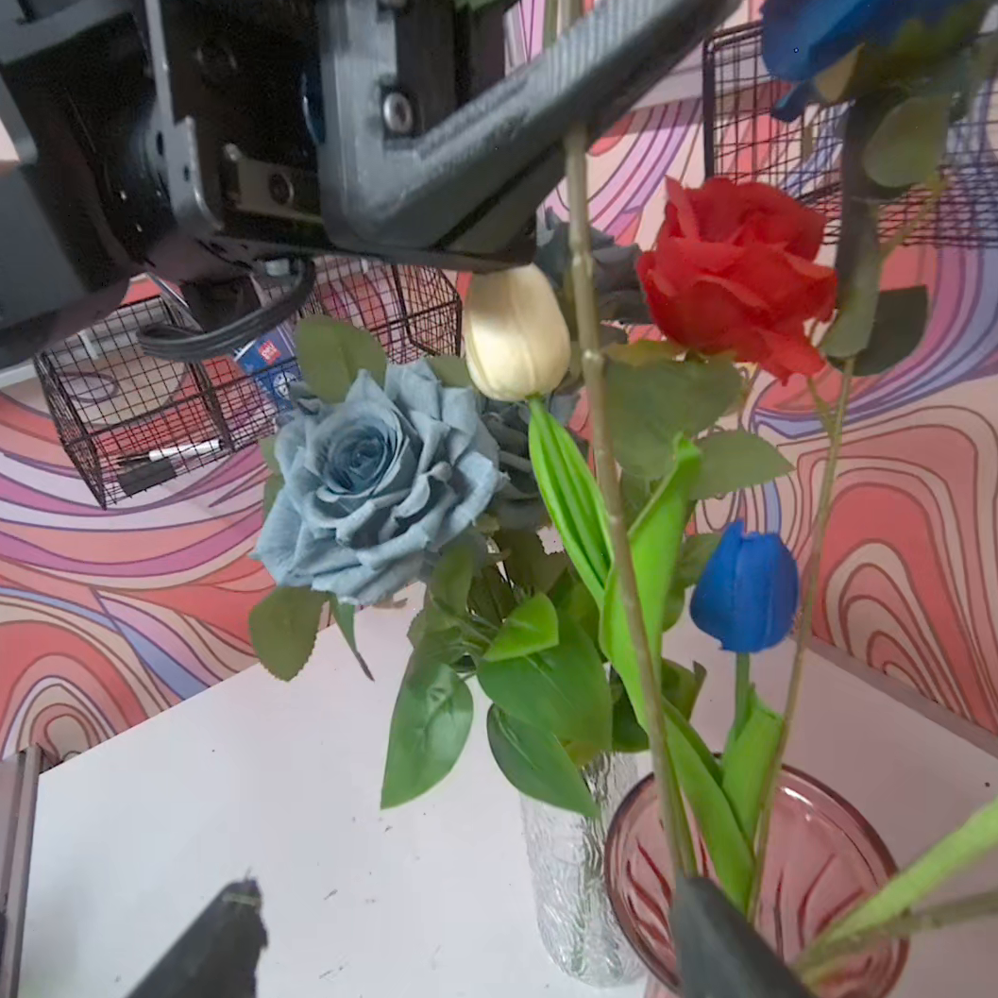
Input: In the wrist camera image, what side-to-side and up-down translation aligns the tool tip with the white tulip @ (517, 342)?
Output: Translate 12 mm right and 55 mm up.
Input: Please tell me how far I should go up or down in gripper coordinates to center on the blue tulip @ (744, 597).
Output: Move the gripper 29 mm down.
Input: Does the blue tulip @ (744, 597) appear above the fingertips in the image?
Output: Yes.
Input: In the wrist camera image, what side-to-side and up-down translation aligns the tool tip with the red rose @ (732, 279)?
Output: Translate 89 mm right and 69 mm up.
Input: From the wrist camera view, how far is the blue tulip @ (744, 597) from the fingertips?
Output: Distance is 172 mm.
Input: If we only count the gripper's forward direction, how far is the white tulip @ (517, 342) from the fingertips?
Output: Approximately 138 mm.
